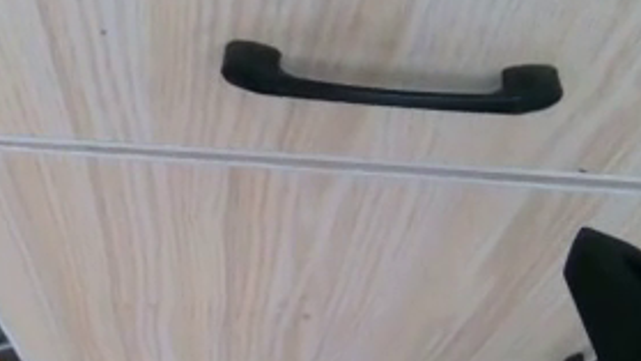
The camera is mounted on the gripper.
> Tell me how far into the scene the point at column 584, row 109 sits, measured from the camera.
approximately 344 millimetres
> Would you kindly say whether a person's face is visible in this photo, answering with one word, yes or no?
No
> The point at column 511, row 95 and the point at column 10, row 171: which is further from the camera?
the point at column 10, row 171
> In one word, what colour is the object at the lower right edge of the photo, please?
Black
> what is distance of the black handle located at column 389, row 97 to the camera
approximately 310 millimetres
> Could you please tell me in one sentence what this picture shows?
The picture shows a close view of light wood-grain panels that look like drawer fronts, with a dark handle on the upper one and part of a dark object at the lower right edge.
